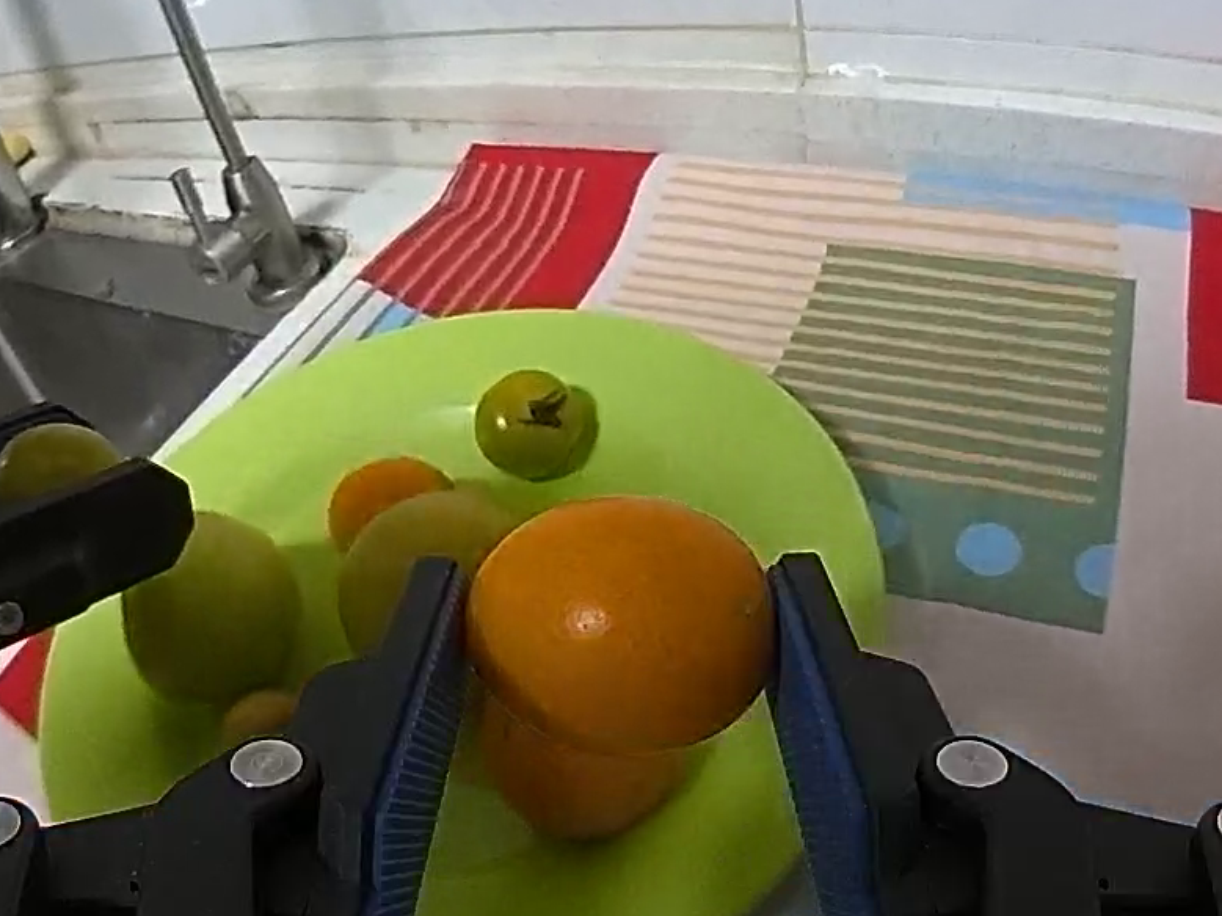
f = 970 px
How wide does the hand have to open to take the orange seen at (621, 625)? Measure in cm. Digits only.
3.6
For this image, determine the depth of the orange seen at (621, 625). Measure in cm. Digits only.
10.1
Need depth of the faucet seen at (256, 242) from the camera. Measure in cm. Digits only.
39.9
